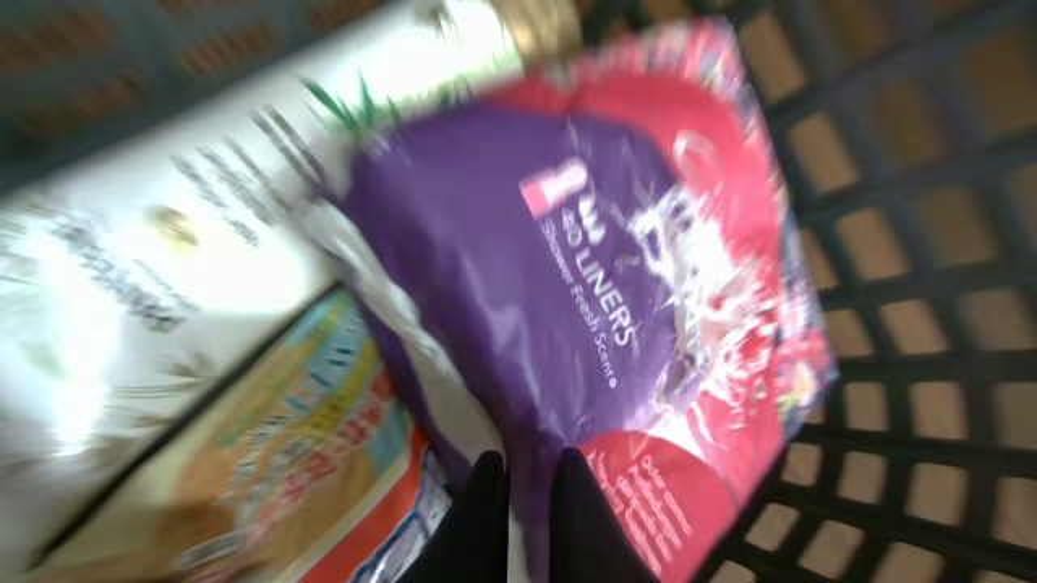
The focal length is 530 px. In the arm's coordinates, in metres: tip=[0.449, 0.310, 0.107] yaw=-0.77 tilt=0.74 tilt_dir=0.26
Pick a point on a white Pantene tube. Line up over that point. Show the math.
White Pantene tube: pixel (159, 268)
Spot straight below the gripper: (514, 478)
Gap right in the picture ≈ -0.067 m
Gap up in the picture ≈ 0.041 m
Picture right, in the arm's axes = (cos(yaw), sin(yaw)) = (cos(-0.77), sin(-0.77)) = (0.718, -0.696)
Picture up, in the arm's axes = (-sin(yaw), cos(yaw)) = (0.696, 0.718)
Move = gap right × picture right + gap up × picture up = -0.067 × (0.718, -0.696) + 0.041 × (0.696, 0.718) = (-0.020, 0.076) m
New position = tip + move = (0.449, 0.310) + (-0.020, 0.076) = (0.429, 0.386) m
Distance to move = √((-0.020)² + 0.076²) = 0.079 m
Lined up before the move (within 0.02 m)? 0.079 ≥ 0.02, so no
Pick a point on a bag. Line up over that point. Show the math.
Bag: pixel (556, 232)
Spot straight below the gripper: (514, 478)
Gap right in the picture ≈ 0.006 m
Gap up in the picture ≈ 0.044 m
Picture right, in the arm's axes = (cos(yaw), sin(yaw)) = (cos(-0.77), sin(-0.77)) = (0.718, -0.696)
Picture up, in the arm's axes = (-sin(yaw), cos(yaw)) = (0.696, 0.718)
Move = gap right × picture right + gap up × picture up = 0.006 × (0.718, -0.696) + 0.044 × (0.696, 0.718) = (0.035, 0.027) m
New position = tip + move = (0.449, 0.310) + (0.035, 0.027) = (0.484, 0.337) m
Distance to move = √(0.035² + 0.027²) = 0.044 m
Lined up before the move (within 0.02 m)? 0.044 ≥ 0.02, so no
